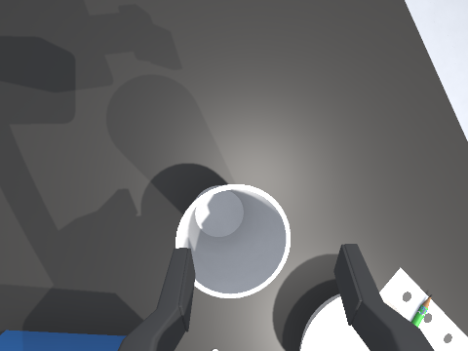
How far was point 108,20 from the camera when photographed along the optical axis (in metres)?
0.265

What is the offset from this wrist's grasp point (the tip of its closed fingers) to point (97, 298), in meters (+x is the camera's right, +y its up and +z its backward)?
(-0.133, -0.068, -0.134)

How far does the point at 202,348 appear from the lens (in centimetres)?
29.6

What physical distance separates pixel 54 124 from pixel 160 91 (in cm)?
8.9

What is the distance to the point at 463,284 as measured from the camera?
0.336 meters

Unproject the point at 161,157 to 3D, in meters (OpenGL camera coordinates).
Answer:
(-0.063, 0.016, -0.279)

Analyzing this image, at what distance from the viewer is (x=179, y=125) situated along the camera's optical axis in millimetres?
279

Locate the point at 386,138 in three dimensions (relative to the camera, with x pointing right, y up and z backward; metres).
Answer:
(0.158, 0.038, -0.309)

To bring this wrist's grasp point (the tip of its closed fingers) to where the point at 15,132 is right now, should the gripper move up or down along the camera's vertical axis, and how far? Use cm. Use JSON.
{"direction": "up", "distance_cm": 7.3}

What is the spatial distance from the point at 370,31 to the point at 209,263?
267 mm

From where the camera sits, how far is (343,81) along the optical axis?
11.74 inches

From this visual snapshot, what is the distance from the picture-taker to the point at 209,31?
277 millimetres

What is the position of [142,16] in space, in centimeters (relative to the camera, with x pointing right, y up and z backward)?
(-7.6, 13.4, -26.8)

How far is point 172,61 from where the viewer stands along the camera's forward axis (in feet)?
0.899

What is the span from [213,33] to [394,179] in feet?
0.755

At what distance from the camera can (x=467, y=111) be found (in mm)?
1134

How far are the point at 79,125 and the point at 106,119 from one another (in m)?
0.022

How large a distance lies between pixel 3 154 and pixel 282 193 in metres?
0.235

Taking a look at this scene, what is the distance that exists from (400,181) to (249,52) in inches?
7.99

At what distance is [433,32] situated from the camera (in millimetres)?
1090
